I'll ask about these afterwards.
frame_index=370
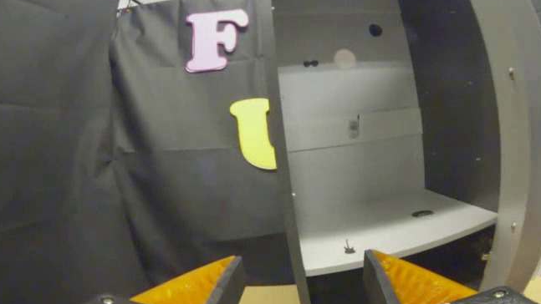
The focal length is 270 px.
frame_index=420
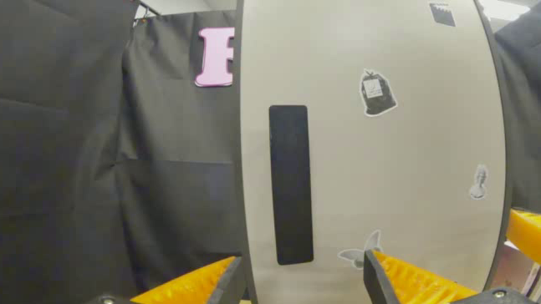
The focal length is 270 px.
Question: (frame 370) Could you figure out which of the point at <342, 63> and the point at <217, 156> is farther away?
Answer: The point at <217, 156>.

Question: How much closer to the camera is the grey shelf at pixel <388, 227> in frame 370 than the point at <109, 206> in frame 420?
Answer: 0.414 meters.

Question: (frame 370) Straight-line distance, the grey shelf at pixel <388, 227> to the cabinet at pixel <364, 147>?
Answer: ~0.243 meters.

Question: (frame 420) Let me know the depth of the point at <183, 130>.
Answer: ~0.998 meters.

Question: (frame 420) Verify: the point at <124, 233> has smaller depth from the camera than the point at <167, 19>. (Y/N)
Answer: Y.

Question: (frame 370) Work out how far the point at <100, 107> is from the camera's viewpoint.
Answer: ~0.873 meters.

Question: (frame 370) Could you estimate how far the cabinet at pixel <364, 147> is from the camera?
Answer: ~0.612 meters.

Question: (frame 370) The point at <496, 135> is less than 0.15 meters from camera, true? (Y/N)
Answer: N.

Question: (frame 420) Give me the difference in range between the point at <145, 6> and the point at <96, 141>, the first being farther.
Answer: ~0.319 meters.

